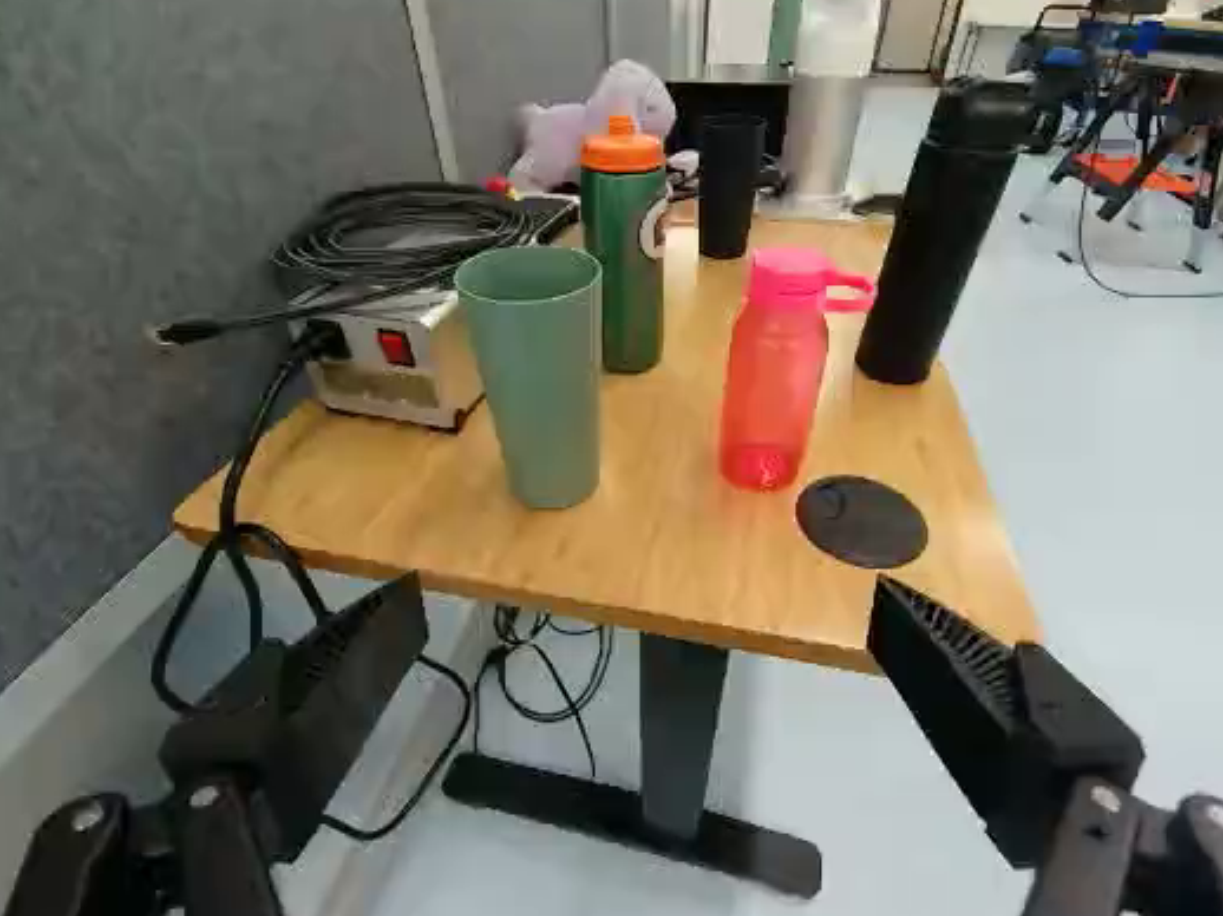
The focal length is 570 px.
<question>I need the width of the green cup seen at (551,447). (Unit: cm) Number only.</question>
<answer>7.1</answer>
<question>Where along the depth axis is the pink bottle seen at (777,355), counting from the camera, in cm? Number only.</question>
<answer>36.2</answer>
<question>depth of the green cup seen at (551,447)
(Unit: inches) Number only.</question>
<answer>14.8</answer>
